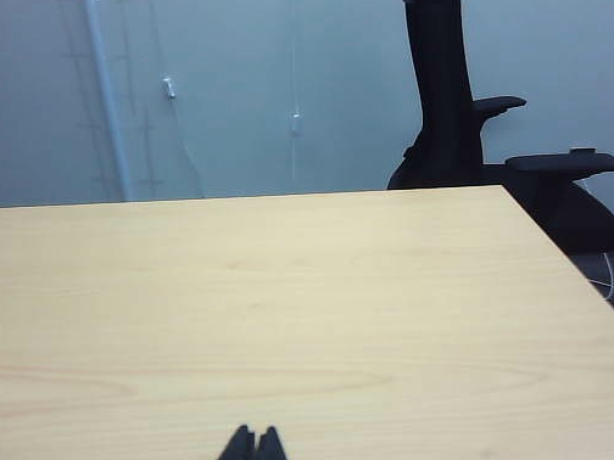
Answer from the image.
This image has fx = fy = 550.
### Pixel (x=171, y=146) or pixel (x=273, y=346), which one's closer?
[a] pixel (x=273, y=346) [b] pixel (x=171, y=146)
[a] pixel (x=273, y=346)

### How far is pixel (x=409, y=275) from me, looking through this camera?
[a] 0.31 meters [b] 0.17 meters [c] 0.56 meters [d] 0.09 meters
[c] 0.56 meters

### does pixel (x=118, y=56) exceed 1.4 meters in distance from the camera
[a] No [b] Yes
[b] Yes

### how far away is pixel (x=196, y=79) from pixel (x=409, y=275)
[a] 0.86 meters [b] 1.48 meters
[b] 1.48 meters

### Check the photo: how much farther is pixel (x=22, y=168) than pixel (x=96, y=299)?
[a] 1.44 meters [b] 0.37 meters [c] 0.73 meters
[a] 1.44 meters

